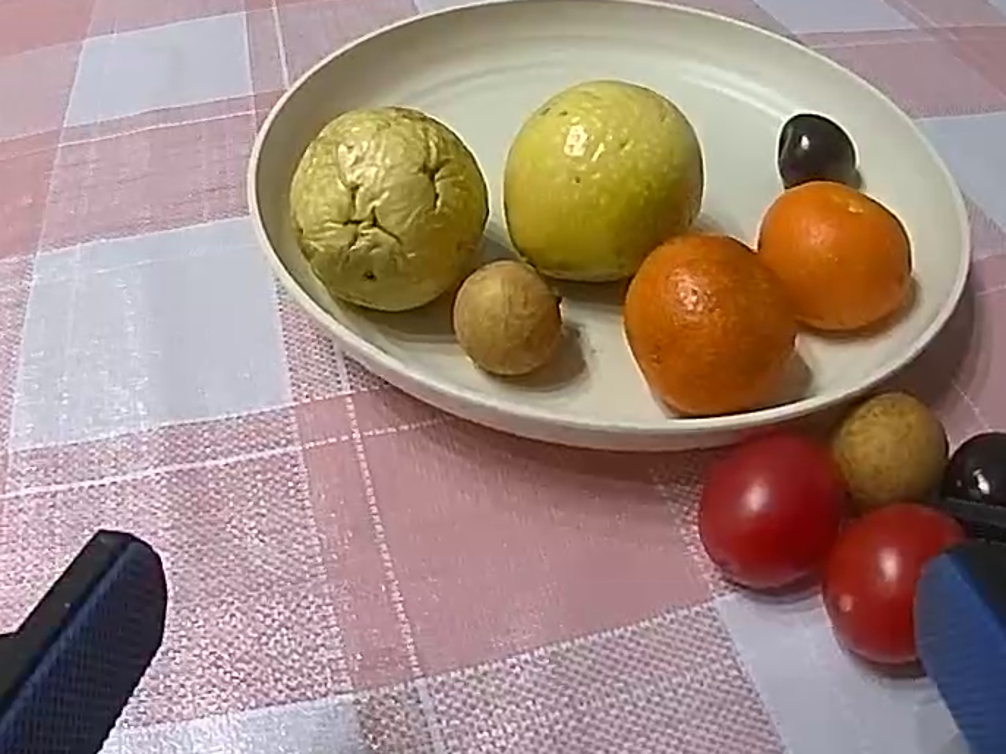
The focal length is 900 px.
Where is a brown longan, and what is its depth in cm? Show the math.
Pixel: (508, 318)
Edges: (466, 279), (551, 365)
Apparent size = sqrt((551 - 466)^2 + (365 - 279)^2) = 121 px
Physical size ≈ 2.7 cm
Distance = focal length * physical size / apparent size = 900 * 2.7 / 121 = 20.1 cm
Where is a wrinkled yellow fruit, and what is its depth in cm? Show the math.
Pixel: (388, 208)
Edges: (387, 107), (387, 312)
Apparent size = 312 - 107 = 205 px
Physical size ≈ 4.7 cm
Distance = focal length * physical size / apparent size = 900 * 4.7 / 205 = 20.6 cm
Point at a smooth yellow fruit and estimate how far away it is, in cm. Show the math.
Pixel: (601, 179)
Edges: (604, 79), (604, 284)
Apparent size = 284 - 79 = 205 px
Physical size ≈ 5.0 cm
Distance = focal length * physical size / apparent size = 900 * 5.0 / 205 = 22.0 cm
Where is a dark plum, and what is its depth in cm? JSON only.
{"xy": [816, 150], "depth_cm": 25.9}
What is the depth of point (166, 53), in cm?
33.3
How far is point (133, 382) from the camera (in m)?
0.205
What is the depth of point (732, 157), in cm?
28.1
